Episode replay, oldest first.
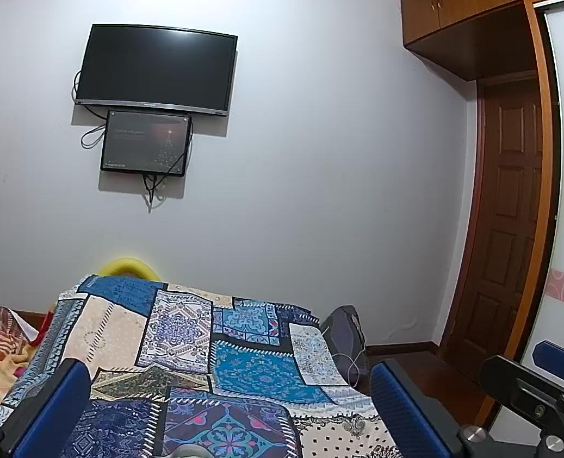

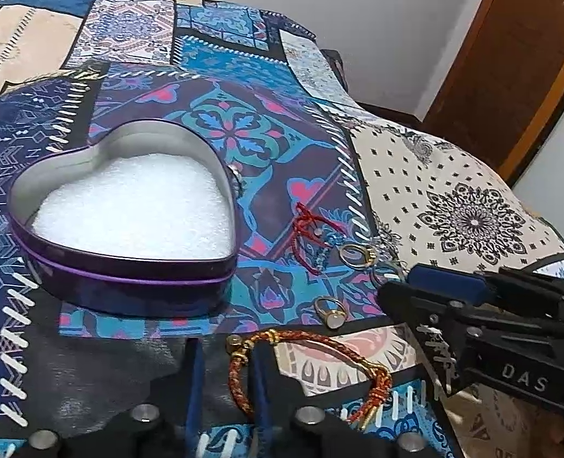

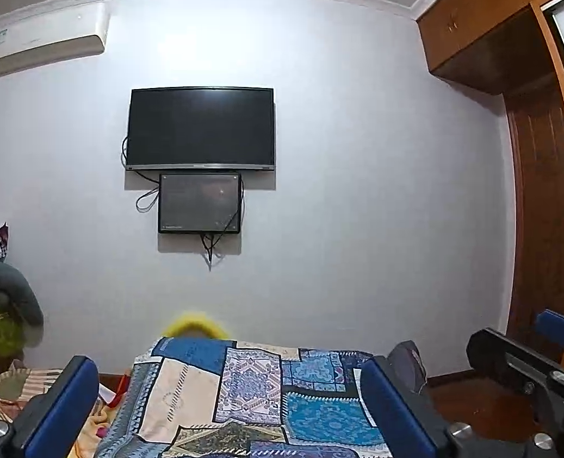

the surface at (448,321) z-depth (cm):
190.3
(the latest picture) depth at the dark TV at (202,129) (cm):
156.1
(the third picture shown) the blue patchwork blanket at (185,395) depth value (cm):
73.0
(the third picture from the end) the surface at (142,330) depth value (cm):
74.8
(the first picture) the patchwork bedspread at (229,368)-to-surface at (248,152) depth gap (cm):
89.7
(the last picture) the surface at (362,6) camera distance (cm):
183.6
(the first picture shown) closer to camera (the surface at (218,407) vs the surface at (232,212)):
surface at (218,407)
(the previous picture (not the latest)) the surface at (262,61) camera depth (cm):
57.9
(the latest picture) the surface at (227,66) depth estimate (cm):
166.1
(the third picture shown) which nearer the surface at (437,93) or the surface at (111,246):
surface at (111,246)
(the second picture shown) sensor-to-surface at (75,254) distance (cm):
9.6
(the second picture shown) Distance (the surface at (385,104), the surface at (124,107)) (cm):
209.5
